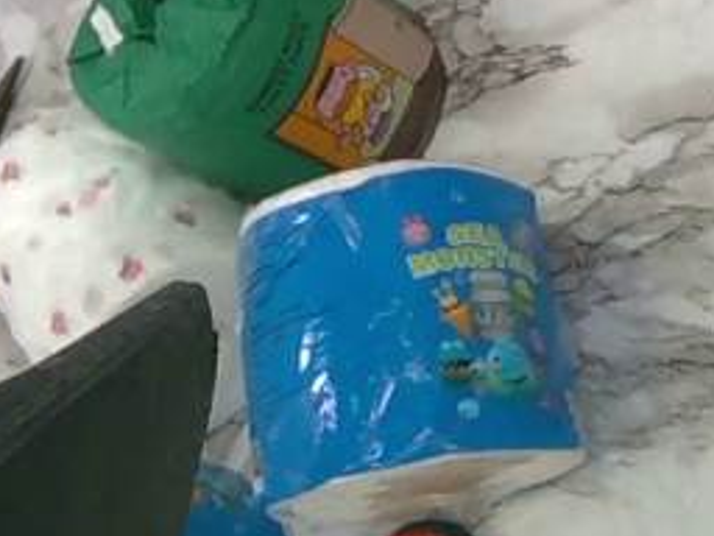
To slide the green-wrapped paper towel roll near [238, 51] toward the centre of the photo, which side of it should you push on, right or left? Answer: left
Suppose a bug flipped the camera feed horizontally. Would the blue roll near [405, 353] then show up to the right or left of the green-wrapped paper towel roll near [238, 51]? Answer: left
